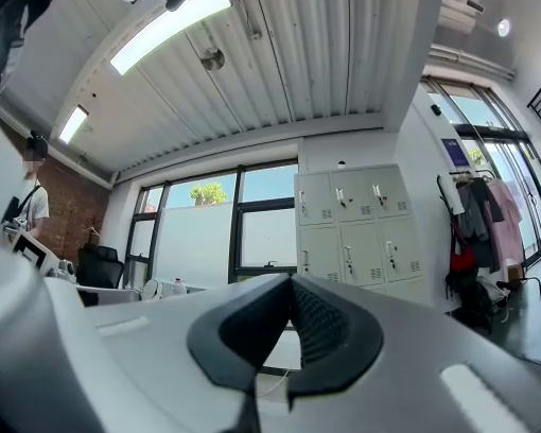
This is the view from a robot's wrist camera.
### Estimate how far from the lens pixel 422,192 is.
about 1.2 m

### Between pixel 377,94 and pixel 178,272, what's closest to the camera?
pixel 377,94

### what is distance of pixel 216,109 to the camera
about 1.7 m

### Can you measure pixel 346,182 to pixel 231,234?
about 1.5 m

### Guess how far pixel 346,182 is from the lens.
about 1.1 m

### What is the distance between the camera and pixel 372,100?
about 1.4 m

